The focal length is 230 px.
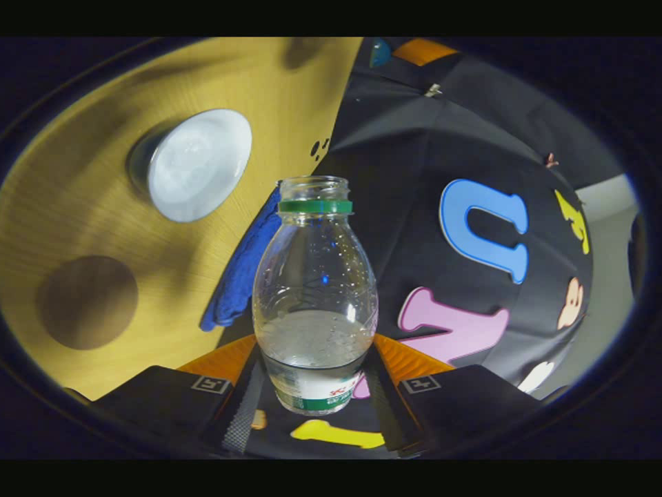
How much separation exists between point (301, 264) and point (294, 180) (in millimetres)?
43

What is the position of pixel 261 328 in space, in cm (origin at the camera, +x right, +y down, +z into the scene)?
(-3.4, 4.4, 10.2)

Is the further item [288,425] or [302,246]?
[288,425]

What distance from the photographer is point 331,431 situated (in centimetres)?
36.6

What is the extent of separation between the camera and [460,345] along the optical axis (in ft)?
1.455

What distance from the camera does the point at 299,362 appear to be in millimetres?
97

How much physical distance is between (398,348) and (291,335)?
0.063 metres

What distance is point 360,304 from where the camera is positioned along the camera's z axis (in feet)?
0.331

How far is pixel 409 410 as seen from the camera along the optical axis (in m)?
0.058

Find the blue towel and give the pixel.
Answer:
(238,283)

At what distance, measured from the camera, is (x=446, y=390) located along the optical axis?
64mm

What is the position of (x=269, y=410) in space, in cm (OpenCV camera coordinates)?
(-13.7, 44.1, 40.1)

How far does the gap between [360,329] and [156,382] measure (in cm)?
9.9

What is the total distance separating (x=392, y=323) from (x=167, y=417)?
0.544 meters

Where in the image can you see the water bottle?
(314,297)

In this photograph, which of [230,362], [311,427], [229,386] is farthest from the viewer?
[311,427]

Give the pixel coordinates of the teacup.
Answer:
(196, 166)

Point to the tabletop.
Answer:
[79,193]

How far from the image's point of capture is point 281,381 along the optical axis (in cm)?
10.7

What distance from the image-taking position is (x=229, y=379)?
78 millimetres

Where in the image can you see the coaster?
(86, 302)
